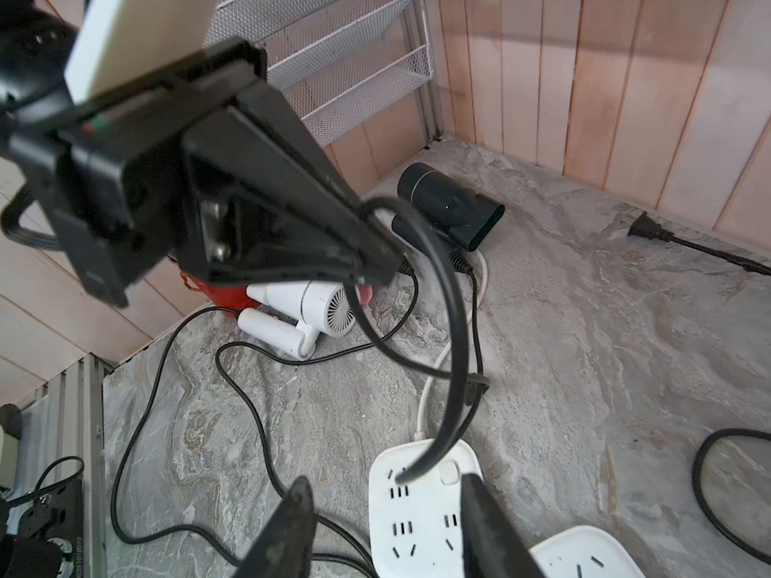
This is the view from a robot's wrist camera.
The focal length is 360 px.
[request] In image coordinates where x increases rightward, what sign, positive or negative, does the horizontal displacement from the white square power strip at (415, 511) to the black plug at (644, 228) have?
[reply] positive
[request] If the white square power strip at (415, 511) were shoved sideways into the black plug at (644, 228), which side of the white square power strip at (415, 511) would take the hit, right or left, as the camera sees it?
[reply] right
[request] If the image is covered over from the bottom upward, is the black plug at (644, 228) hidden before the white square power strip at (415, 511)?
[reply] no
